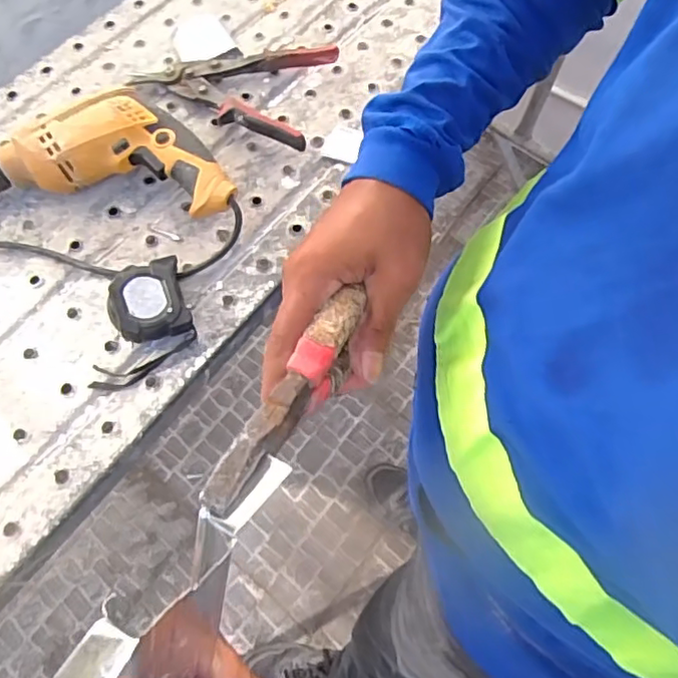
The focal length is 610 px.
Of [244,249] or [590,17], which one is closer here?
[590,17]

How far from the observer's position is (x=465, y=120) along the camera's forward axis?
1.103ft

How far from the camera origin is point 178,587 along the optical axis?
133.0 cm

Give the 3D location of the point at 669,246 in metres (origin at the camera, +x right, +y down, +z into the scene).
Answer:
(0.116, -0.034, 0.220)

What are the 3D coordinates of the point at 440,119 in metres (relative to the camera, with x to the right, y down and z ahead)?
(0.056, -0.121, 0.323)

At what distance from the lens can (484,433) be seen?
0.31 meters

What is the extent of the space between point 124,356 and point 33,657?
1042mm

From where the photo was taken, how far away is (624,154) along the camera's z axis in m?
0.23

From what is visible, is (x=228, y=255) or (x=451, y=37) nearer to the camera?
(x=451, y=37)

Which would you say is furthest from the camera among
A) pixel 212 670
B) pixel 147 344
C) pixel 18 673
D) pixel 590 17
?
pixel 18 673

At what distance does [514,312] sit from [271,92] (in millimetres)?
483

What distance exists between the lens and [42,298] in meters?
0.55

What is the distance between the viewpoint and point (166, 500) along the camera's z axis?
136.7 centimetres

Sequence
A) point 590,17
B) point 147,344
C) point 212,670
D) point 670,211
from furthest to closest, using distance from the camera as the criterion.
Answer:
point 147,344
point 590,17
point 212,670
point 670,211

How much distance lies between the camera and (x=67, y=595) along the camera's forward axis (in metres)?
1.31

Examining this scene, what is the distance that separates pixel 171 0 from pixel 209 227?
0.36 metres

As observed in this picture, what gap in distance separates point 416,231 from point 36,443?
37.4cm

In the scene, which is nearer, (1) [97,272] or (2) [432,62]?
(2) [432,62]

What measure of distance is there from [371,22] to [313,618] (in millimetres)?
1126

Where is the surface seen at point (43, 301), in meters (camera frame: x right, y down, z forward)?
(-0.277, -0.037, 0.552)

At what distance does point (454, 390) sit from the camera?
0.33 metres

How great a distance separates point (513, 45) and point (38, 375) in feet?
1.50

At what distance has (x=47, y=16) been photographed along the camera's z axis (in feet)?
2.99
